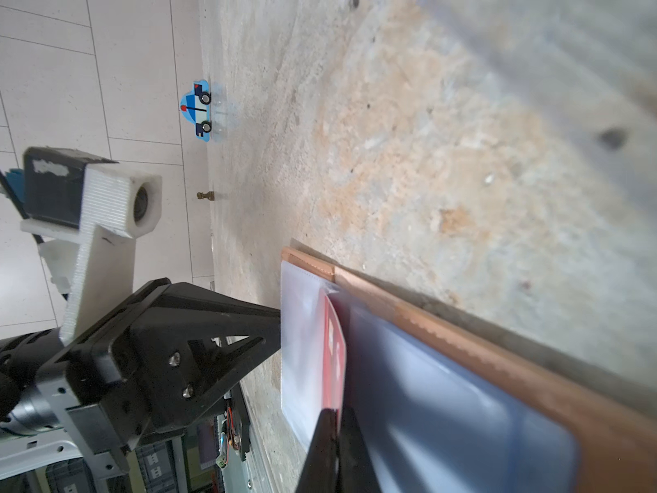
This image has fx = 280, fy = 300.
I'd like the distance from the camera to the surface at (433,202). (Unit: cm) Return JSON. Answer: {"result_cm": 7.5}
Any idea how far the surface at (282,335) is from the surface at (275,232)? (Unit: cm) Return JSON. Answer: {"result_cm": 6.9}
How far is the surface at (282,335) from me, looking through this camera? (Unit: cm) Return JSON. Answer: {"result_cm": 17.1}
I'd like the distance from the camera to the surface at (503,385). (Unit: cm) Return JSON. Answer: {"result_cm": 5.8}
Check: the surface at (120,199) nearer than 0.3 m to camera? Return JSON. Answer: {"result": true}
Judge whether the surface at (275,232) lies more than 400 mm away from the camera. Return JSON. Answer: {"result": false}
